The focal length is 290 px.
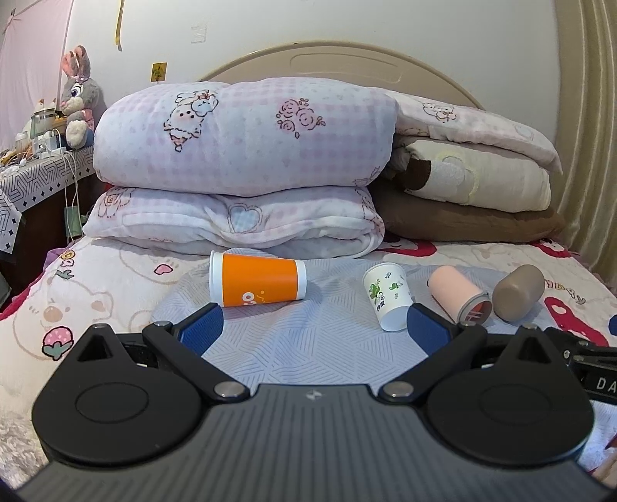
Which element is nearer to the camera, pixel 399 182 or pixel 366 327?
pixel 366 327

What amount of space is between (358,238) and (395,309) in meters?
0.236

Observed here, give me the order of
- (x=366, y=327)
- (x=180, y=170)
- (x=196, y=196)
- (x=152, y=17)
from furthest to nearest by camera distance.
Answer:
(x=152, y=17), (x=196, y=196), (x=180, y=170), (x=366, y=327)

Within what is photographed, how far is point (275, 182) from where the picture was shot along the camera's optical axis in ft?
1.743

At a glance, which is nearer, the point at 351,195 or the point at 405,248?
the point at 351,195

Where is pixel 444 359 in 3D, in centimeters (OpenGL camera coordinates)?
(3.8, -3.4, -7.1)

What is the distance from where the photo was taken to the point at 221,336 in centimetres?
35.6

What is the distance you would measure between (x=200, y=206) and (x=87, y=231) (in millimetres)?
287

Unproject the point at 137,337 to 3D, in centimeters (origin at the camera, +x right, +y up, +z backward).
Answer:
(-6.3, -3.5, -8.5)

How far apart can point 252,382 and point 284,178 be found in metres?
0.362

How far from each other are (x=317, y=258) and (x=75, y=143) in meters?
1.119

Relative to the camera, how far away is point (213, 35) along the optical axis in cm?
90.0

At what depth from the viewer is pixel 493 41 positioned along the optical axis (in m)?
0.849

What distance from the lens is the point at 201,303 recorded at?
40.7 cm

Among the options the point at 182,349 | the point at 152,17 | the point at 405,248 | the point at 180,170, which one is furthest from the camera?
the point at 152,17

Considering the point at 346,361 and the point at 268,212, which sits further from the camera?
the point at 268,212

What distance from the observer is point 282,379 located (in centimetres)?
29.5

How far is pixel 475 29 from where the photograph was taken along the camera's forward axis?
0.836 meters

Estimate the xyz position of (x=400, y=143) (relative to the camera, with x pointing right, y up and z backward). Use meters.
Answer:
(0.216, 0.240, -0.663)

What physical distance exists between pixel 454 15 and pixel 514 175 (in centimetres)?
80.0

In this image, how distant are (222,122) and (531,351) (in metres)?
0.530

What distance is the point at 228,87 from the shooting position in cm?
51.1

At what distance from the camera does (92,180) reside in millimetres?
1065
